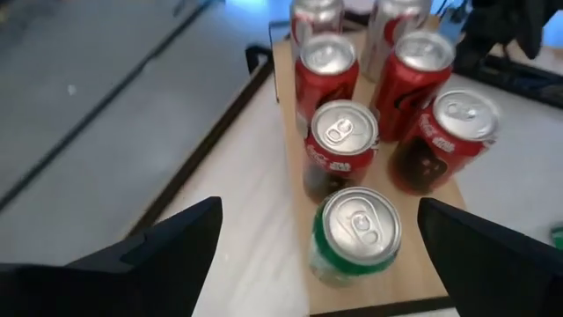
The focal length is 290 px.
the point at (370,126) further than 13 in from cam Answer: no
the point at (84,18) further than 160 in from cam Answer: no
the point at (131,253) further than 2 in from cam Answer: yes
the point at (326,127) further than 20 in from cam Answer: no
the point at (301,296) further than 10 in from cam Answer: yes
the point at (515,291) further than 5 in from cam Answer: no
